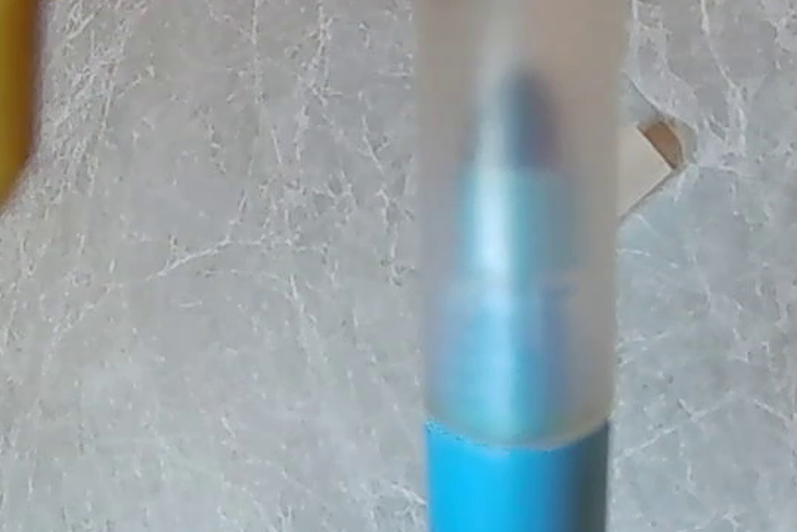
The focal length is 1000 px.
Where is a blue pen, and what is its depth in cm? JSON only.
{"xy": [521, 31], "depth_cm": 7.0}
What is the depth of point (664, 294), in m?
0.224
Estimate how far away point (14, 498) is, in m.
0.305
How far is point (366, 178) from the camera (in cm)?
27.6
